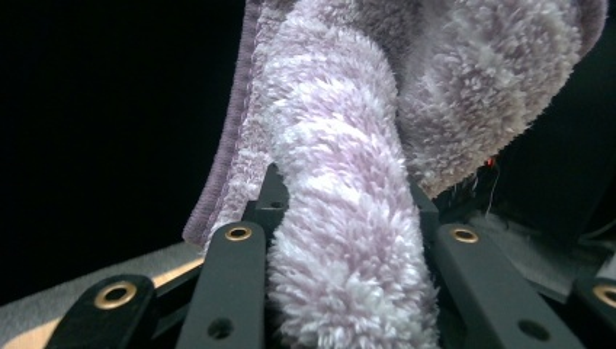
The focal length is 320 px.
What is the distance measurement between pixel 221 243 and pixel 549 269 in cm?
184.1

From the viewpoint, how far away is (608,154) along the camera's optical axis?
119.0 centimetres

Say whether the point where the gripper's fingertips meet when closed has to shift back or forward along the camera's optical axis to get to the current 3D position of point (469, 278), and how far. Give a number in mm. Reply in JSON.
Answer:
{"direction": "back", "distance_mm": 53}

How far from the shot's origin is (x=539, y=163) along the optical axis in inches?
59.34

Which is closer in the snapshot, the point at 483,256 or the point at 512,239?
the point at 483,256

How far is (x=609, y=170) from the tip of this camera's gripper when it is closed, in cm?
156.1

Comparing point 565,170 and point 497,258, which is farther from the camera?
point 565,170

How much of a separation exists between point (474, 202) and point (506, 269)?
1918mm

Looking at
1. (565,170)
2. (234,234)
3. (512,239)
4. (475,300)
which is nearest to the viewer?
(475,300)

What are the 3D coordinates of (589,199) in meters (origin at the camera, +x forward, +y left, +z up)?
(1.274, -1.146, -0.104)

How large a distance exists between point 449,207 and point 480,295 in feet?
5.811

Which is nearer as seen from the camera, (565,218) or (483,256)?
(483,256)

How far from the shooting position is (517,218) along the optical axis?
1738 millimetres

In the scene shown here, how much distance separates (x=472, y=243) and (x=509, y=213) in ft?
6.693

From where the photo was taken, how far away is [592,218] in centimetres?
139.2

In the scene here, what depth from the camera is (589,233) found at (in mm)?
1478

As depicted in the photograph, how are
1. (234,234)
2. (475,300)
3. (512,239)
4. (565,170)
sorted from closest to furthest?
(475,300) < (234,234) < (565,170) < (512,239)

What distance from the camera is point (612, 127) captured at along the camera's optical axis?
117.5cm

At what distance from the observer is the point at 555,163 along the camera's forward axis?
141.9 cm

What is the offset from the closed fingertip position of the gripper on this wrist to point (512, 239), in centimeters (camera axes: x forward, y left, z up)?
(153.7, -106.8, -33.5)

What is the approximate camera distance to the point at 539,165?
1.507m

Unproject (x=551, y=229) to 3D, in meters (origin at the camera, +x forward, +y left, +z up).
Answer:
(1.461, -1.138, -0.255)

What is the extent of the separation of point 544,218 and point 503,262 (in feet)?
5.958

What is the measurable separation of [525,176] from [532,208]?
16.3 centimetres

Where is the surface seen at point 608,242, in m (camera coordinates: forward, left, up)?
(1.544, -1.478, -0.334)

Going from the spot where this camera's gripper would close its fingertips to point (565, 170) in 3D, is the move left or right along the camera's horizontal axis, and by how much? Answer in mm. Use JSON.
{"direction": "right", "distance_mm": 1121}

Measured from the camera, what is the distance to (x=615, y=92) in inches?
46.58
